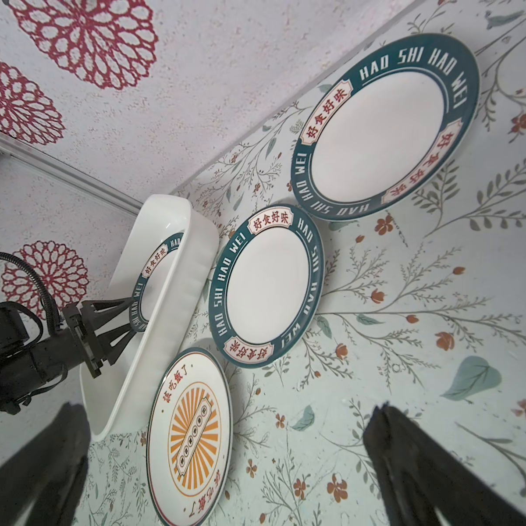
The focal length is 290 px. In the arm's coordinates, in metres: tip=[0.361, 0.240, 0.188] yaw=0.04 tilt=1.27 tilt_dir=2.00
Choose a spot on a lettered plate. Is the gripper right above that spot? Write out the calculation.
Lettered plate: at (385, 128)
Going straight down, the gripper lands at: (440, 446)
Offset right in the picture ≈ 0.049 m (as if seen from straight overhead; perspective puts the point's pixel left of the landing spot)
Offset up in the picture ≈ 0.244 m
Picture right, in the arm's axes = (cos(yaw), sin(yaw)) = (cos(0.04), sin(0.04)) = (0.999, 0.040)
Picture up, in the arm's axes = (-sin(yaw), cos(yaw)) = (-0.040, 0.999)
Move = offset right · picture right + offset up · picture up = 0.049 · (0.999, 0.040) + 0.244 · (-0.040, 0.999) = (0.039, 0.246) m
New position = tip + move = (0.361, 0.240) + (0.039, 0.246) = (0.400, 0.486) m
Distance to move = √(0.039² + 0.246²) = 0.249 m
Lined up (within 0.02 m)? 0.249 ≥ 0.02, so no
